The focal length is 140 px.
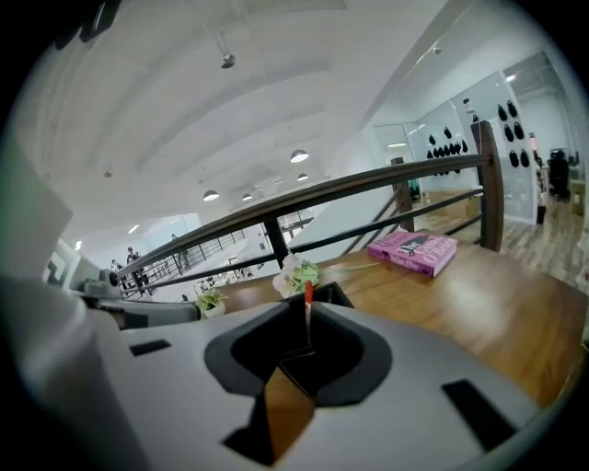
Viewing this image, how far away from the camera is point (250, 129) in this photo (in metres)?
3.148

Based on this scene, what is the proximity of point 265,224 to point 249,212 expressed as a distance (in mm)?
85

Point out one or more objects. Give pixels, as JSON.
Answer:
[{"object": "red-tipped pen", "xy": [307, 295]}]

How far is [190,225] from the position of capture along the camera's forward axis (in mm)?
4701

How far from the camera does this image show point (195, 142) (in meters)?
2.683

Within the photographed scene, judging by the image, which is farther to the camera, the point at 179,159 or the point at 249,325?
the point at 179,159

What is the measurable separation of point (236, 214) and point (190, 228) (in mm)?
5890

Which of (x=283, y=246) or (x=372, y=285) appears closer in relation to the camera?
(x=372, y=285)

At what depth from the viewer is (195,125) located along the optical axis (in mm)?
2224

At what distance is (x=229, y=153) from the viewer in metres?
3.720

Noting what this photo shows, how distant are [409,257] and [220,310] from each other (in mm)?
531

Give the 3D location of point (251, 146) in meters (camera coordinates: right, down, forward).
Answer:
(-1.528, -2.787, 3.824)

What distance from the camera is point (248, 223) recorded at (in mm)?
559

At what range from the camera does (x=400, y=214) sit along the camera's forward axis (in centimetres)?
55.4

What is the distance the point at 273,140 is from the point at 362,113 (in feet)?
9.356

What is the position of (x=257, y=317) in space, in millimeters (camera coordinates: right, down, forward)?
(-26, 50, 74)

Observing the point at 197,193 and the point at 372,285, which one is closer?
the point at 372,285

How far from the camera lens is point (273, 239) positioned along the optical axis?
588 millimetres
